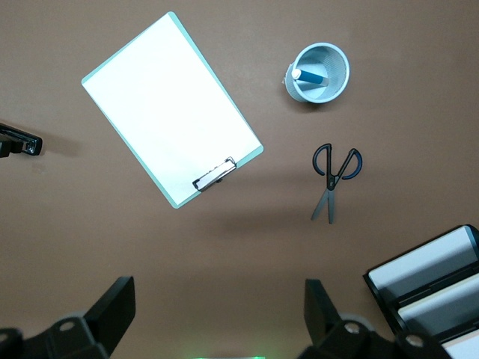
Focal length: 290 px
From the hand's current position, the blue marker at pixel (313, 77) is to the right.
